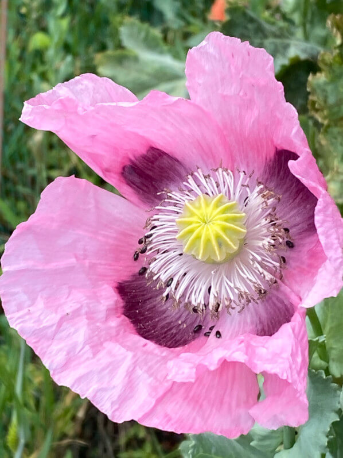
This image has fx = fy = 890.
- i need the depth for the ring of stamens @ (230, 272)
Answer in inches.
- It's about 10.2 inches away.
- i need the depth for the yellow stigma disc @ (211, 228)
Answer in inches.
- It's about 9.7 inches away.
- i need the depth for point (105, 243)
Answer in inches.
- It's about 10.1 inches away.
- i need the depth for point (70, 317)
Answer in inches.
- It's about 9.4 inches away.
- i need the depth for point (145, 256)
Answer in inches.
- It's about 10.4 inches away.
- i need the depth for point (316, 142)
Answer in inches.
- It's about 11.4 inches away.
